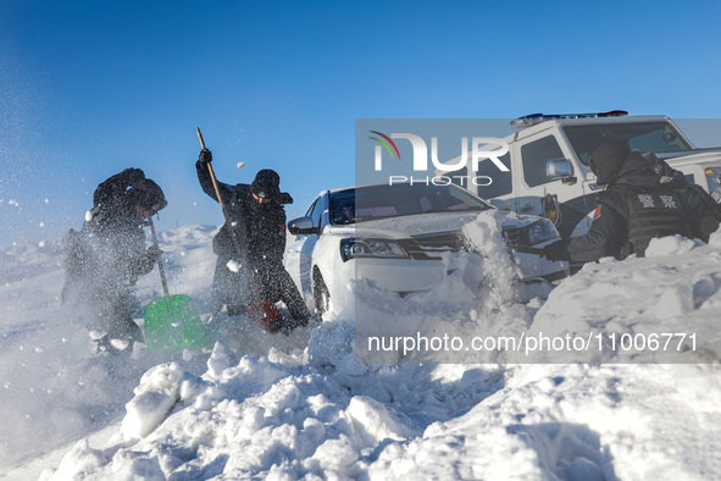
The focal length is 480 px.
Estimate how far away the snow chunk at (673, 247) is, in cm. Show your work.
Opposite edges: (646, 248), (702, 243)
Actual size ≈ 37.7 cm
Size in the image = √((702 − 646)² + (248 − 243)²) = 56 px
Distance from the camera = focal length × actual size / size in the image = 480 × 37.7 / 56 = 323.1 cm
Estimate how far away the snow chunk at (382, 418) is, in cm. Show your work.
Opposite edges: (350, 399), (410, 436)
Actual size ≈ 31.5 cm
Size in the image = √((410 − 350)² + (436 − 399)²) = 70 px
Distance from the camera = focal length × actual size / size in the image = 480 × 31.5 / 70 = 216.0 cm
